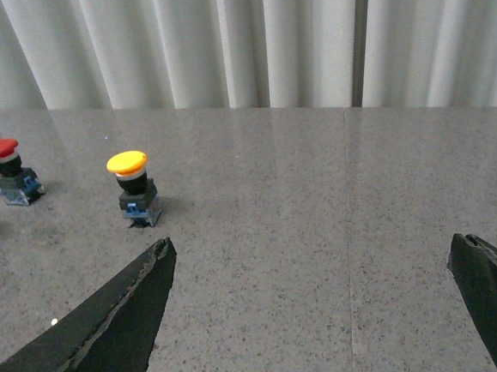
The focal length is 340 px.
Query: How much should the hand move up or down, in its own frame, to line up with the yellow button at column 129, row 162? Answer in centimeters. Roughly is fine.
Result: 9 centimeters down
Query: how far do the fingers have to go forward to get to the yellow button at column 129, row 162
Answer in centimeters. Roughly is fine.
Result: 22 centimeters
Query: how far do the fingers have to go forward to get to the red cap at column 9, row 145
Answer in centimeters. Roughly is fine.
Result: 27 centimeters
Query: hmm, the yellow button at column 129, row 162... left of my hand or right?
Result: left
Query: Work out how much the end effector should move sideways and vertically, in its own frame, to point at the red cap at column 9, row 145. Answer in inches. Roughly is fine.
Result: 12 inches left, then 4 inches down
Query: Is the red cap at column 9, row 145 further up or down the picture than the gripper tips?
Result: up
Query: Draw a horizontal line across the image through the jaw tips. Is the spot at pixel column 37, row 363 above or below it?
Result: below
